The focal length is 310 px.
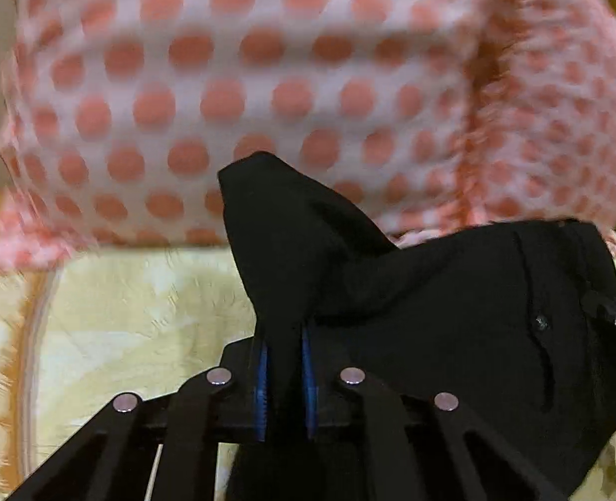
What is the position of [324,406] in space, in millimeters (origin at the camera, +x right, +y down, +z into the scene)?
(5, 39, 69)

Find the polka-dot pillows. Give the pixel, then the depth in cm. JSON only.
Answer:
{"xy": [237, 66], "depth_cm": 15.4}

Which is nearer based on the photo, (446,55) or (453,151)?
(446,55)

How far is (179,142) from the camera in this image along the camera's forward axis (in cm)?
17.1

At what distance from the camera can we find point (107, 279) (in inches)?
8.26

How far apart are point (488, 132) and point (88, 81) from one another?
368 mm

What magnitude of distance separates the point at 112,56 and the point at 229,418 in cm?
19.7

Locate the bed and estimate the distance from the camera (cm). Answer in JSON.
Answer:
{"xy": [148, 305], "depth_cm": 20.4}

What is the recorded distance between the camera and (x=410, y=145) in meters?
0.213

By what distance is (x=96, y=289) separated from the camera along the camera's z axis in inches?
7.97

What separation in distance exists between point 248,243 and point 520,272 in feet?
0.504

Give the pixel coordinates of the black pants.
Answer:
(462, 315)

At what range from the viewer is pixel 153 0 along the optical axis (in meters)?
0.118

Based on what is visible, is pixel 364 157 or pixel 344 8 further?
pixel 364 157

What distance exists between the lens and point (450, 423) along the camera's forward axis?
0.194 feet

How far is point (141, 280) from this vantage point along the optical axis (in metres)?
0.216

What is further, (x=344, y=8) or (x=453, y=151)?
(x=453, y=151)

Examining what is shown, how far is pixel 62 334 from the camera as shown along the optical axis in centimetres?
17.0

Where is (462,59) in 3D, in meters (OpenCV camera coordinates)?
(0.126, -0.149, 0.186)

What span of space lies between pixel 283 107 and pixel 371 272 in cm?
11.6
